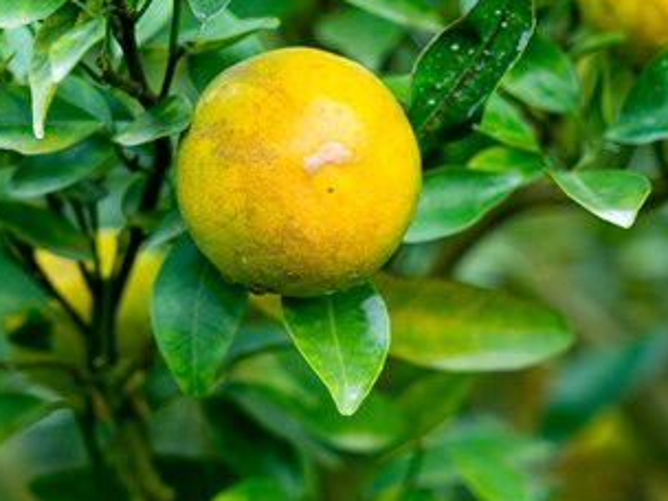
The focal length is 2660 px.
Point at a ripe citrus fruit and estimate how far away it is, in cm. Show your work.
Pixel: (297, 172)
Edges: (293, 295), (302, 49)
Apparent size = sqrt((302 - 293)^2 + (295 - 49)^2) = 246 px
Real size: about 5.7 cm
Distance = focal length * real size / apparent size = 2660 * 5.7 / 246 = 61.6 cm
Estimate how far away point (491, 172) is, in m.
0.703
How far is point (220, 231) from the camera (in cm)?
62.4
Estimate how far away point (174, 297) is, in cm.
66.4
